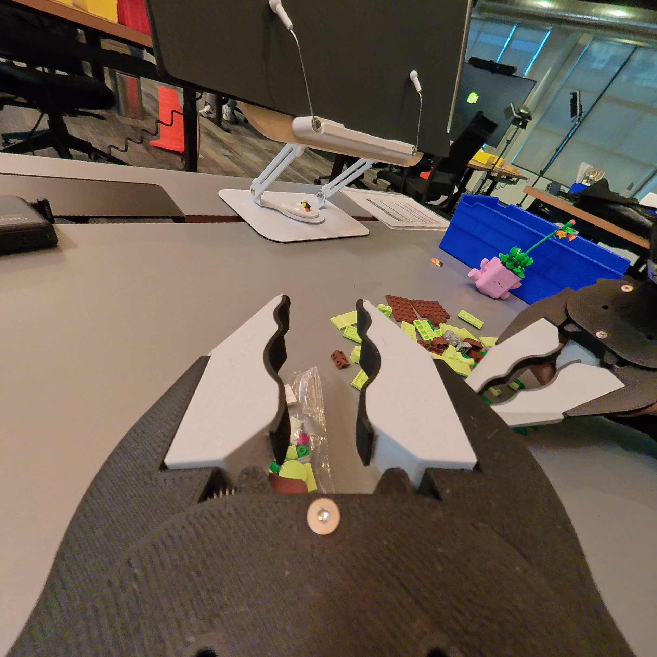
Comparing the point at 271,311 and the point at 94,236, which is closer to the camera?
the point at 271,311

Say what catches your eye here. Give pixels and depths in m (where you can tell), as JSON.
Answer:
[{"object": "clear bag", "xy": [305, 426]}, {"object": "long stem", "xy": [541, 241], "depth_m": 0.403}, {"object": "blue bin", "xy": [515, 234], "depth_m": 0.462}]

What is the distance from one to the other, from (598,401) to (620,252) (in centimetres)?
422.3

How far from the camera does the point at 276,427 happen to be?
7.1 cm

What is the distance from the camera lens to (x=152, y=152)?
2271 mm

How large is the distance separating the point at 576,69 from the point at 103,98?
7.513 meters

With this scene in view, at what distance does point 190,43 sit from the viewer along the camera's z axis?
0.204 m

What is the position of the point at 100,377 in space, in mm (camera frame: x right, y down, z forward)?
(-143, 31, 173)

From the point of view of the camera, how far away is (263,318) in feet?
0.373

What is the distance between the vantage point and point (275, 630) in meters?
0.038

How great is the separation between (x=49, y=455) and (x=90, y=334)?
0.084 meters

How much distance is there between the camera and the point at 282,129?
0.277 meters

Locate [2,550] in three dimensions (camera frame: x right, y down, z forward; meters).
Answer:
(-0.131, 0.089, 0.111)

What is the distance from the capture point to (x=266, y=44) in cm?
24.0

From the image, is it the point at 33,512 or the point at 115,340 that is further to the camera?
the point at 115,340

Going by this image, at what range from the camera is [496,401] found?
0.270 meters

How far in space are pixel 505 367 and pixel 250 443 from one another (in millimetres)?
209

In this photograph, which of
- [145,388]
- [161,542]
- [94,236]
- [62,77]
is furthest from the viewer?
[62,77]
